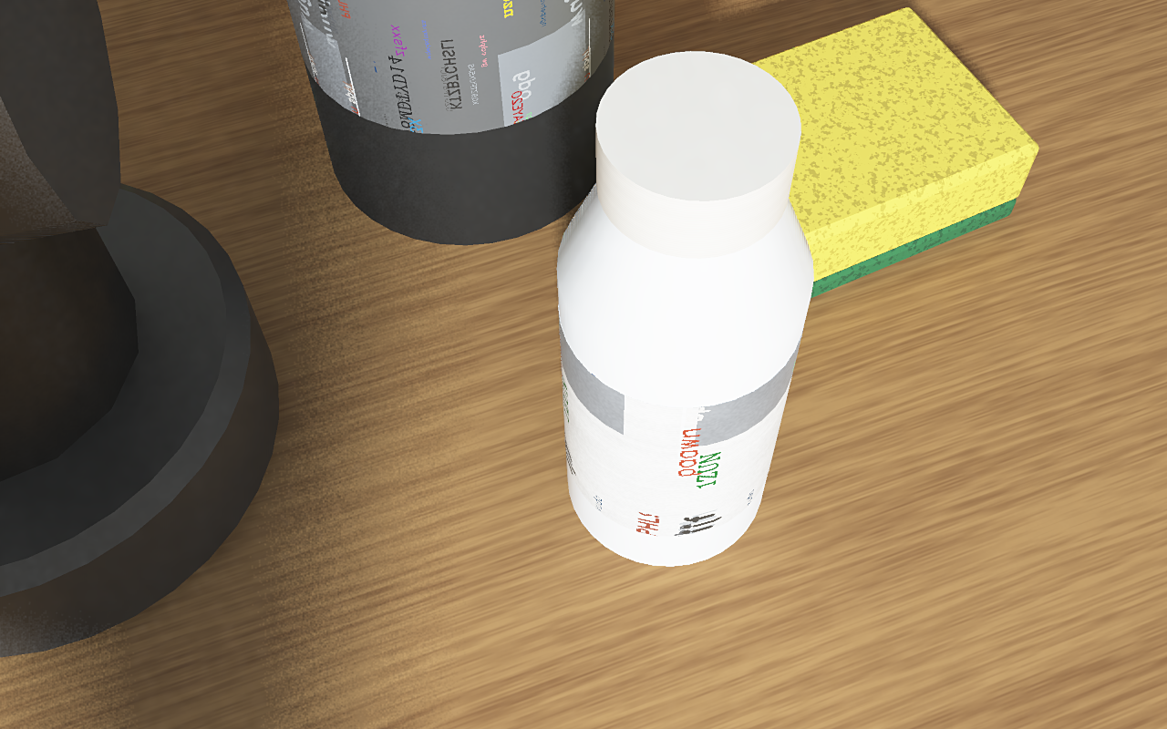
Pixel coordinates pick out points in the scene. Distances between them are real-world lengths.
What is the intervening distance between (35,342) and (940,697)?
0.605 feet

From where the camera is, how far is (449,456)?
27.5 centimetres

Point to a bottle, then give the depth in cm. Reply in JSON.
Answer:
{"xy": [681, 306], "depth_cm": 18.8}

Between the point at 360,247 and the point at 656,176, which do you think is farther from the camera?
the point at 360,247

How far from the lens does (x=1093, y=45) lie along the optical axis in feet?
1.129

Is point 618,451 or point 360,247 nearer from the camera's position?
point 618,451

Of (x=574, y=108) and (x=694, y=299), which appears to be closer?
(x=694, y=299)

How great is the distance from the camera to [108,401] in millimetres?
241

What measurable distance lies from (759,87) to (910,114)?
0.126 m

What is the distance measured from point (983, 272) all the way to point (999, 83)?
0.220 feet

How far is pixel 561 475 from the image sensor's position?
27.2 centimetres

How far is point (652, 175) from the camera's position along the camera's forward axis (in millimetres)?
173

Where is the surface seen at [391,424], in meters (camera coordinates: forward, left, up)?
(0.280, 0.044, -0.014)

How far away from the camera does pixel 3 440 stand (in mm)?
225

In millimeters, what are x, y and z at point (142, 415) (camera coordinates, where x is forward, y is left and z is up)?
(241, 87, -10)

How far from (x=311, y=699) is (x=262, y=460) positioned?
0.174ft

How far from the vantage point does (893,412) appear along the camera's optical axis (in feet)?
0.919

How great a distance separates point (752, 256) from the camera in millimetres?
186
